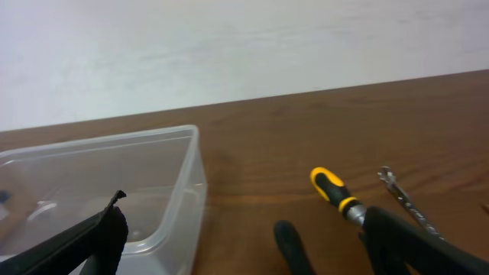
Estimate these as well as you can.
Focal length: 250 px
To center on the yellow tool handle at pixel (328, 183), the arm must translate right.
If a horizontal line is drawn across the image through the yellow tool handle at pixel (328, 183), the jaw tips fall below it.
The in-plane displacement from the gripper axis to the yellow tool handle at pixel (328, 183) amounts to 4.1 inches to the right and 4.1 inches down.
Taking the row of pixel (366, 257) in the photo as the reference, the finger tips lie above it.
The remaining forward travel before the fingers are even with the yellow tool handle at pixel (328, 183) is 7.0 inches.
